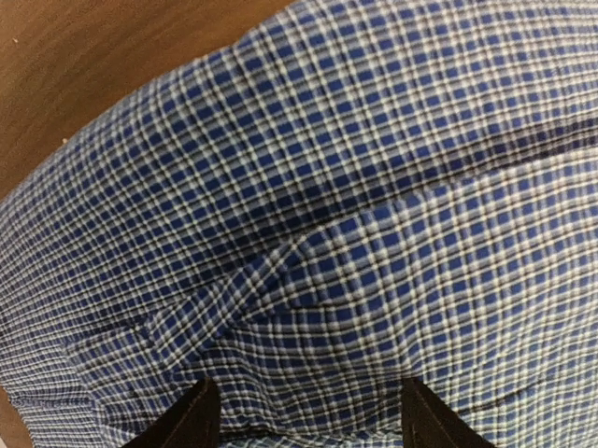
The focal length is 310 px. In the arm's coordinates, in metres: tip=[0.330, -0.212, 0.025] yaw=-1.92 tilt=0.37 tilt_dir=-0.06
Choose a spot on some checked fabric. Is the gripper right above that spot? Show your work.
Checked fabric: pixel (341, 207)
Going straight down, the gripper lands at: (311, 388)
Offset right in the picture ≈ 0.009 m
Offset up in the picture ≈ 0.061 m
Picture right, in the arm's axes = (cos(yaw), sin(yaw)) = (cos(-1.92), sin(-1.92)) = (-0.342, -0.940)
Picture up, in the arm's axes = (-sin(yaw), cos(yaw)) = (0.940, -0.342)
Move = offset right × picture right + offset up × picture up = 0.009 × (-0.342, -0.940) + 0.061 × (0.940, -0.342) = (0.054, -0.029) m
Target = tip + move = (0.330, -0.212) + (0.054, -0.029) = (0.384, -0.241) m
Length of the move = √(0.054² + (-0.029)²) = 0.061 m
Lined up (within 0.02 m)? 0.061 ≥ 0.02, so no
